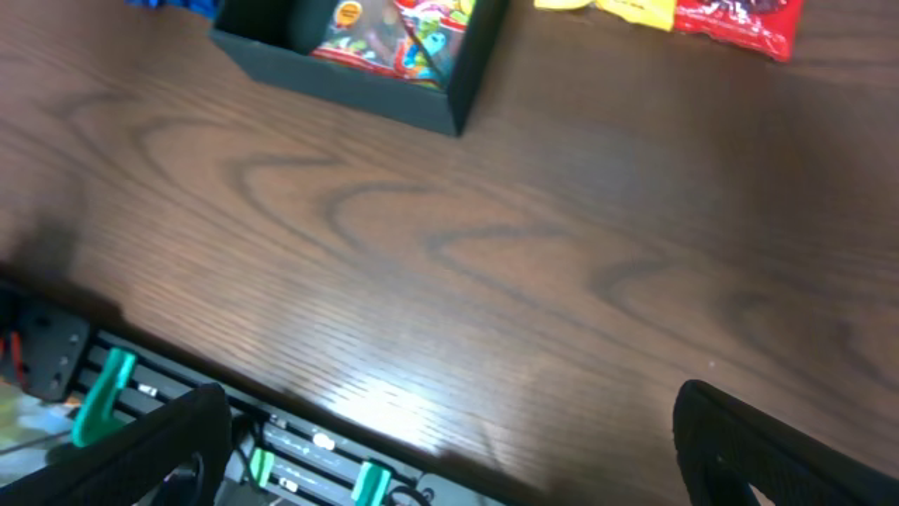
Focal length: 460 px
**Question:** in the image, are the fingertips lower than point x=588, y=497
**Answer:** No.

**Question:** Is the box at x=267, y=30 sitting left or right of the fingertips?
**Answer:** The side of the gripper that the box at x=267, y=30 is on is the left.

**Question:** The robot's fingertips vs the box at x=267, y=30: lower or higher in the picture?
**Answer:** In the picture, the robot's fingertips appear lower than the box at x=267, y=30.

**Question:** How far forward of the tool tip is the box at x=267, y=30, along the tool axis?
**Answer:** The forward offset of the box at x=267, y=30 from the gripper's fingertips along the gripper's axis is 0.374 m.

